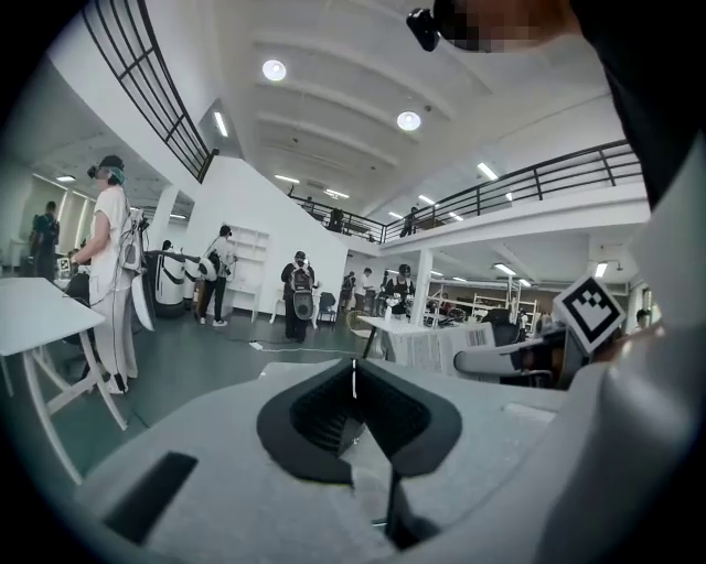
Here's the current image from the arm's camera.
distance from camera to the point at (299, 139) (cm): 505.8
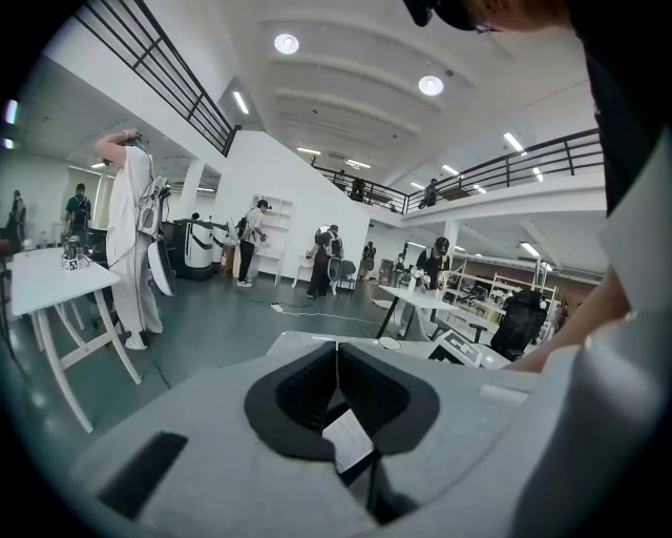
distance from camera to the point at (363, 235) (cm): 410.0
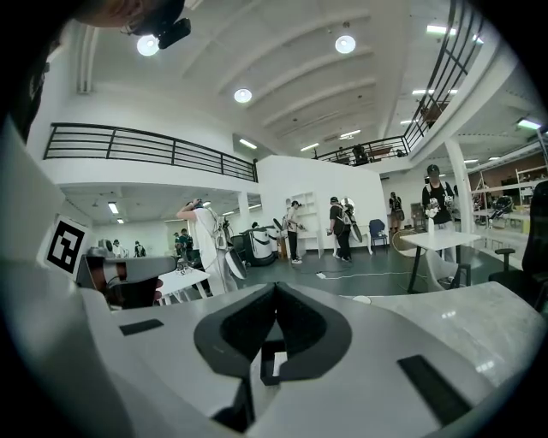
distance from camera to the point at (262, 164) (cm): 479.3
